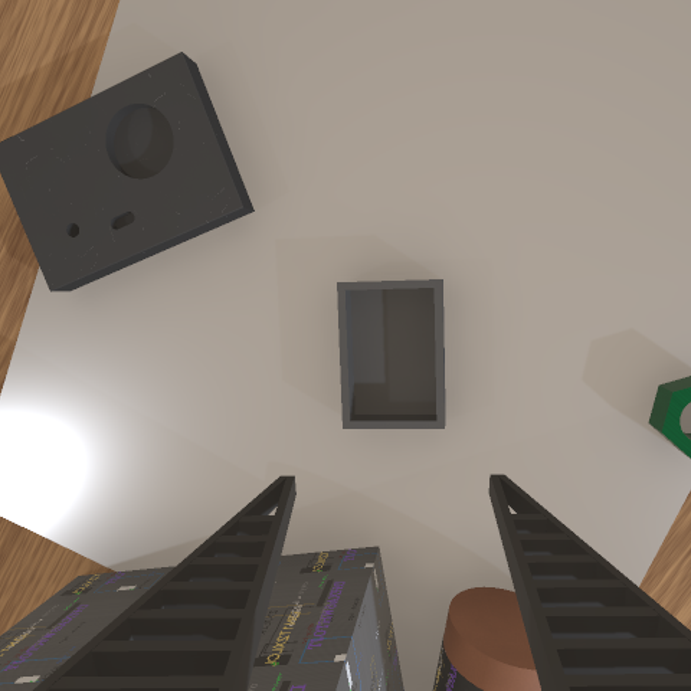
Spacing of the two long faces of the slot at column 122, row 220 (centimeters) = 0.6cm
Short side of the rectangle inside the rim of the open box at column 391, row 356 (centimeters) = 4.1cm
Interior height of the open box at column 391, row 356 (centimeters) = 1.3cm
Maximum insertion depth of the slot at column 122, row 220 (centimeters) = 0.4cm
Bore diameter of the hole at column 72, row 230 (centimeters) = 0.7cm
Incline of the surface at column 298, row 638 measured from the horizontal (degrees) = 90°
